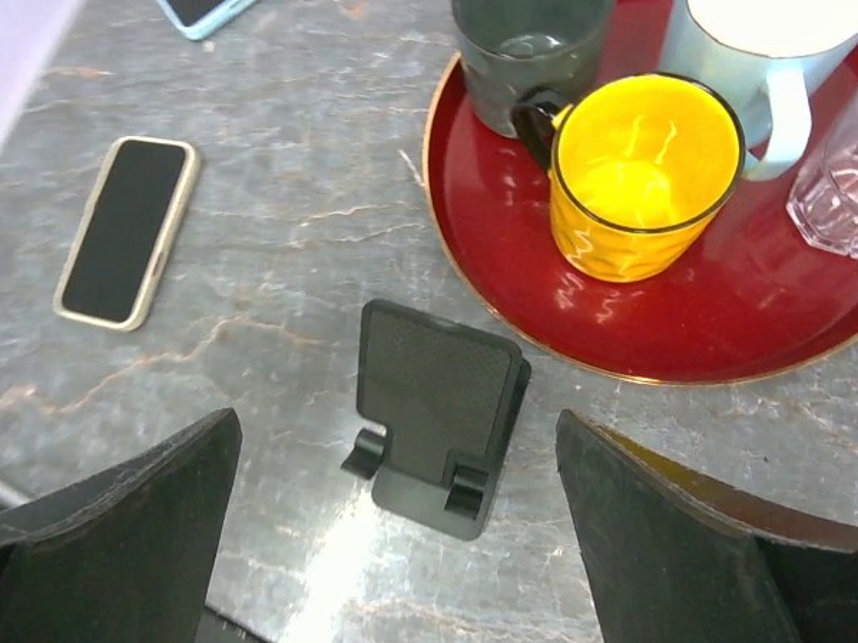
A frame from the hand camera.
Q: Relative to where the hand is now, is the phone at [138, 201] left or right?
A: left
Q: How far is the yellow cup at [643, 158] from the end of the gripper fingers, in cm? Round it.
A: 26
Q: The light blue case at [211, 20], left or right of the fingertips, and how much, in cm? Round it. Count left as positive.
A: +15
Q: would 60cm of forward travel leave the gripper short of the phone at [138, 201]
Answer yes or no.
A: No.
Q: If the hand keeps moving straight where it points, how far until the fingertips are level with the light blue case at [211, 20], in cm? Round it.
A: 42
